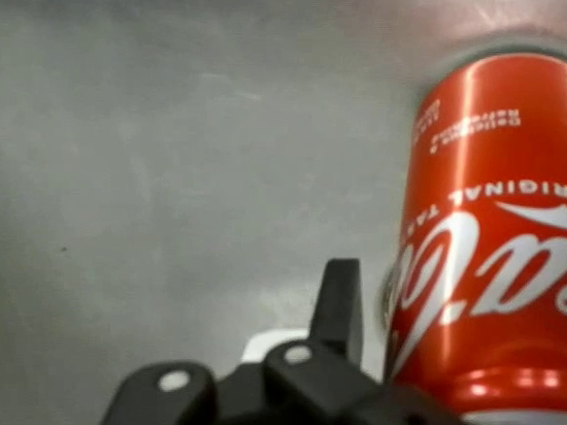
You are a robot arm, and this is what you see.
distance camera to the red can located at [527, 251]	126 mm
depth at the spot at pixel [432, 103]	178 mm
3D distance between the red can located at [527, 251] and the spot at pixel [244, 13]	98 mm
depth of the spot at pixel [244, 13]	183 mm
distance from camera to the spot at pixel [169, 283]	259 mm
closest to lens, the spot at pixel [520, 91] or the spot at pixel [456, 386]	The spot at pixel [456, 386]
